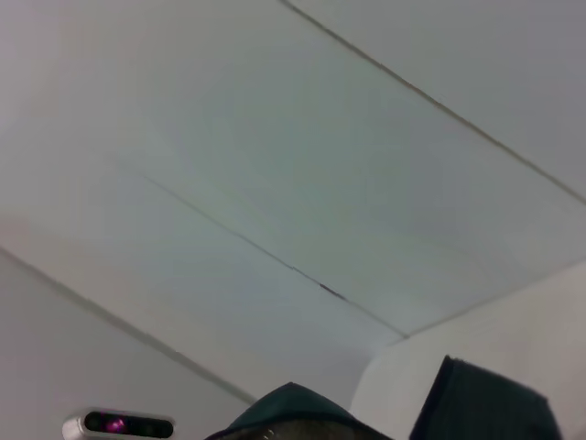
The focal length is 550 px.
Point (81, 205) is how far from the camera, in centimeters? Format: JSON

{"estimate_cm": 83.6}

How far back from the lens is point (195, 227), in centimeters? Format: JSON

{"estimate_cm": 73.6}

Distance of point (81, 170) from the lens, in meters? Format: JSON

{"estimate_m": 0.746}

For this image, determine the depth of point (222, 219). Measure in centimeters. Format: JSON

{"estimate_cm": 69.1}

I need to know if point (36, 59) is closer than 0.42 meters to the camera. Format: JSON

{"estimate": false}

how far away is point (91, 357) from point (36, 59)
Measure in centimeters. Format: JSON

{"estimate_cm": 84.4}

